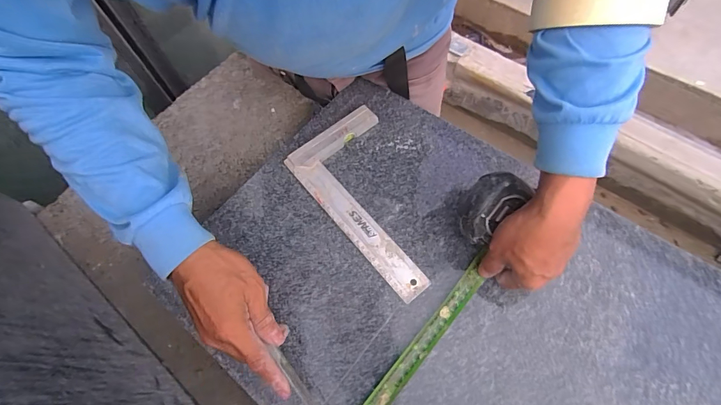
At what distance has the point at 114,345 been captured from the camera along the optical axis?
0.40m

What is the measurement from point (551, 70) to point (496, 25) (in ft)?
5.15

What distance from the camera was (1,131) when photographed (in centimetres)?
66.2

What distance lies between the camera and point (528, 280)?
0.37 metres

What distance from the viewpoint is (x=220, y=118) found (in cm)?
62.1

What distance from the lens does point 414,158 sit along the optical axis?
0.51m

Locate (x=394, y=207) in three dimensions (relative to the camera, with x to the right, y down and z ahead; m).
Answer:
(0.044, 0.006, 0.483)

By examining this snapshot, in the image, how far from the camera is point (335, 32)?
1.089 feet

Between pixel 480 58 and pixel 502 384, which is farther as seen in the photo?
pixel 480 58

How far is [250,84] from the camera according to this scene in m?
0.65

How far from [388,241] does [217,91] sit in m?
0.42

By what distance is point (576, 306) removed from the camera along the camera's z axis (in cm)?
41.6

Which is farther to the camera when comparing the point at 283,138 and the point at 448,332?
the point at 283,138

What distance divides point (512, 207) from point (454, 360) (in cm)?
17.4

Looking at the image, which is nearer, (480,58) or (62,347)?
(62,347)

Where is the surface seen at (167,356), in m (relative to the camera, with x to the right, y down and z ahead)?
(-0.239, 0.190, 0.455)

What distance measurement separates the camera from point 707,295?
0.41 meters

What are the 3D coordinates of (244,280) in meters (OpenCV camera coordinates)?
(-0.108, 0.072, 0.342)

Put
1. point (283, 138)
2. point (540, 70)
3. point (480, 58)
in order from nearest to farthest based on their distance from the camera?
point (540, 70)
point (283, 138)
point (480, 58)

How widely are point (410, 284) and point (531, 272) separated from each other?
0.13m

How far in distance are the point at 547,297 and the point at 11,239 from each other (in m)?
0.62

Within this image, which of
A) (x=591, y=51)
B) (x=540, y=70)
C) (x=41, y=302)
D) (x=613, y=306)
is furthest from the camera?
(x=613, y=306)

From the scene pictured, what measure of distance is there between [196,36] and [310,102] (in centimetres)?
71.0
